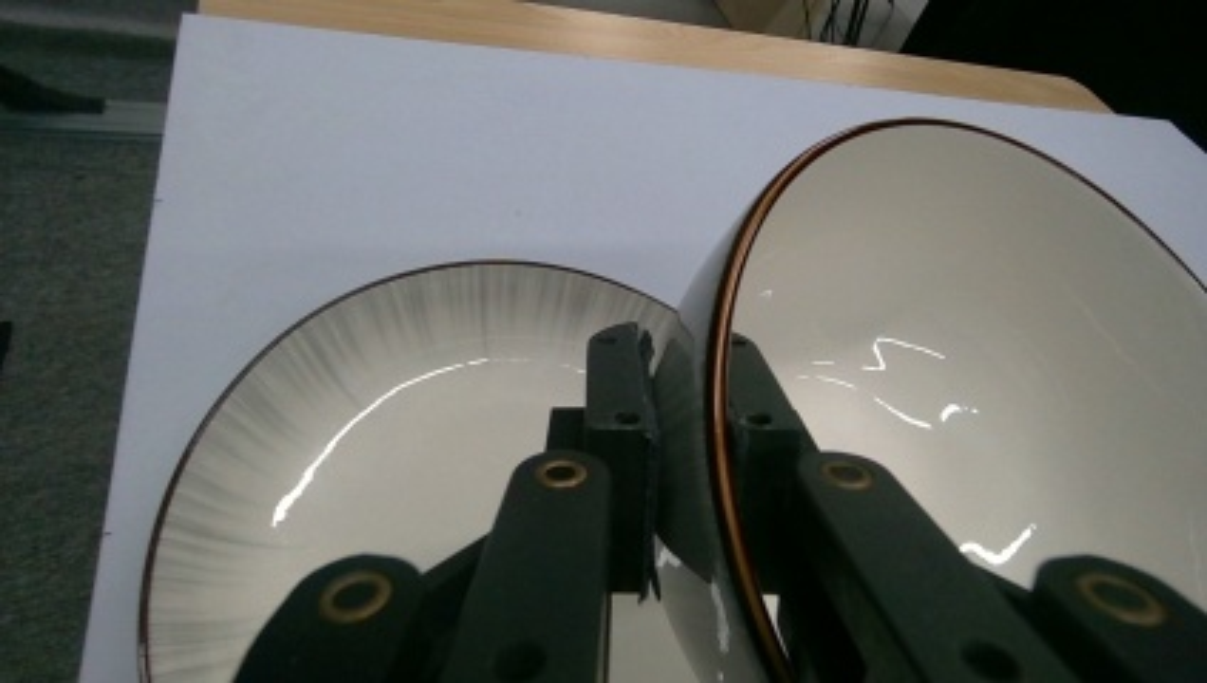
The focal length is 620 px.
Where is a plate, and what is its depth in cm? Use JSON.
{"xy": [365, 433], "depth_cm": 18.8}
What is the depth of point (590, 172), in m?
0.301
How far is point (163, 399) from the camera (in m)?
0.185
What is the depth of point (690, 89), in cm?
37.2
